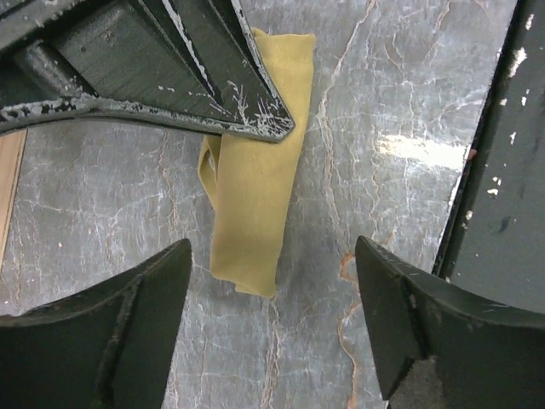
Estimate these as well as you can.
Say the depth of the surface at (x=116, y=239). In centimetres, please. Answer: 20.7 centimetres
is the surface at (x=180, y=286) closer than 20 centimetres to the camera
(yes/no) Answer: yes
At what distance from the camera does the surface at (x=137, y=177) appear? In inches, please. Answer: 8.0 inches
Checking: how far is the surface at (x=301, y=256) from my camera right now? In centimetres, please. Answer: 17.6 centimetres
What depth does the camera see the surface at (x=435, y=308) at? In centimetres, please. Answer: 7.6 centimetres
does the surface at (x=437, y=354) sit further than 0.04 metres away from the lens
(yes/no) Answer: yes
